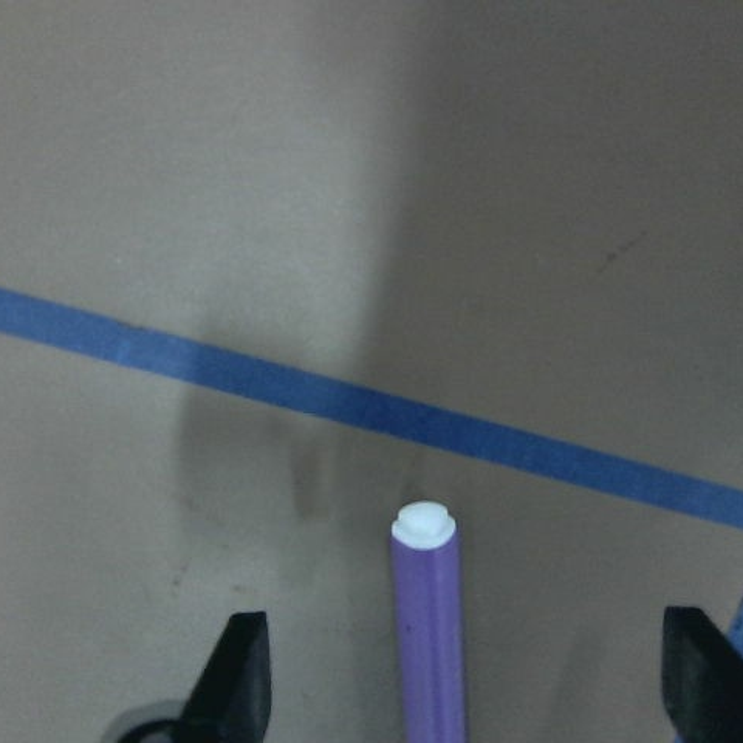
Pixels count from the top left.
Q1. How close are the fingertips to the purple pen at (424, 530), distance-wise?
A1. 0.9 inches

